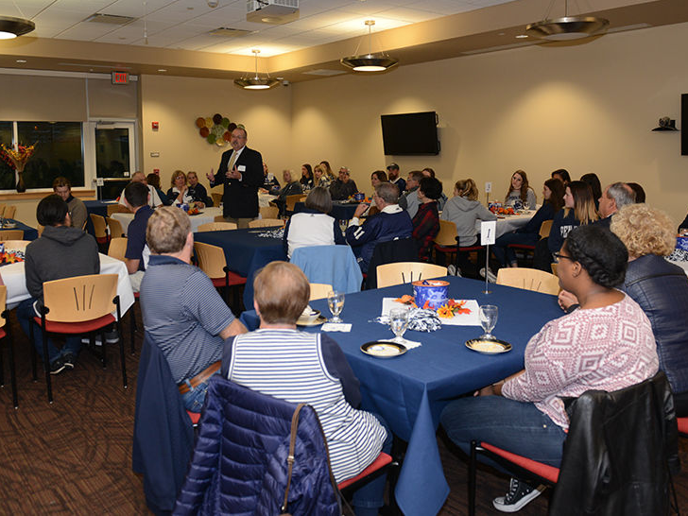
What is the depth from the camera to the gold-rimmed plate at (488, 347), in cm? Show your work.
Opposite edges: (465, 345), (512, 347)
Physical size across the view ≈ 19.3 cm
Size in the image = sqrt((512 - 465)^2 + (347 - 345)^2) = 47 px
Focal length ≈ 660 px
Distance = focal length * physical size / size in the image = 660 * 19.3 / 47 = 271.0 cm
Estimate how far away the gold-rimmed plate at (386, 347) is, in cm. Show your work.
Opposite edges: (360, 349), (407, 349)
Physical size across the view ≈ 19.1 cm
Size in the image = 407 - 360 = 47 px
Distance = focal length * physical size / size in the image = 660 * 19.1 / 47 = 268.2 cm
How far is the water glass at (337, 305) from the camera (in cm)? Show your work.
Opposite edges: (337, 292), (333, 322)
Physical size across the view ≈ 14.0 cm
Size in the image = sqrt((337 - 333)^2 + (322 - 292)^2) = 30 px
Distance = focal length * physical size / size in the image = 660 * 14.0 / 30 = 308.0 cm
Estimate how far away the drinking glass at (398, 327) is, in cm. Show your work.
Opposite edges: (398, 307), (398, 342)
Physical size across the view ≈ 14.3 cm
Size in the image = 342 - 307 = 35 px
Distance = focal length * physical size / size in the image = 660 * 14.3 / 35 = 269.7 cm
